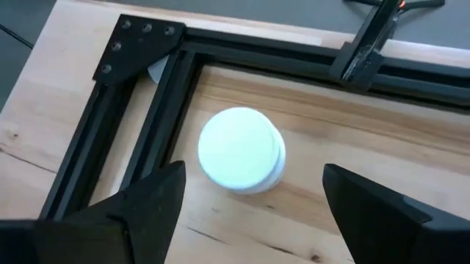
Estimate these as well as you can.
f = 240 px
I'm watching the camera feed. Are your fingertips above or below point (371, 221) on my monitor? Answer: above
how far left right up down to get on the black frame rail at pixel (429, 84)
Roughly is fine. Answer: 11 centimeters to the right / 3 centimeters up
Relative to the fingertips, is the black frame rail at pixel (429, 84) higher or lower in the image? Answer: higher
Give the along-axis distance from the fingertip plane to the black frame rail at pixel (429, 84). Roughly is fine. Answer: approx. 5 centimeters
